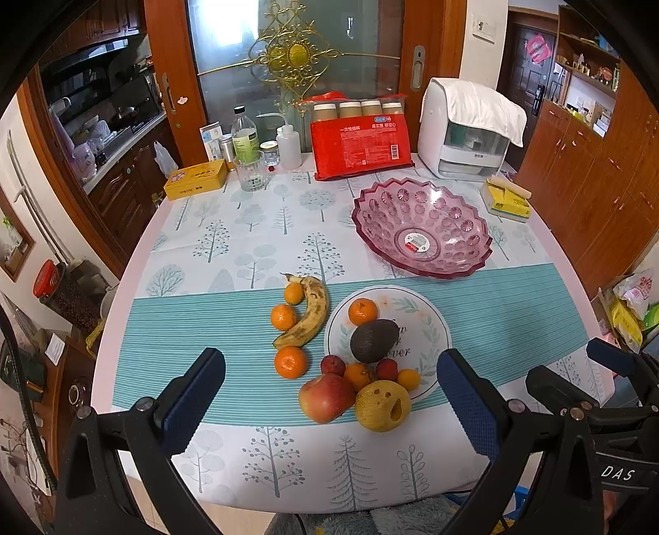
<question>If a cursor that belongs on the spotty banana seen at (307, 327) sat on the teal runner seen at (511, 320) instead, which way would it be off, left or right?
A. right
B. left</question>
<answer>A</answer>
<question>Cutting a strip off one side of this photo to lose the teal runner seen at (511, 320) but keep the spotty banana seen at (307, 327), which side should I cut, left or right?
A. right
B. left</question>
<answer>A</answer>
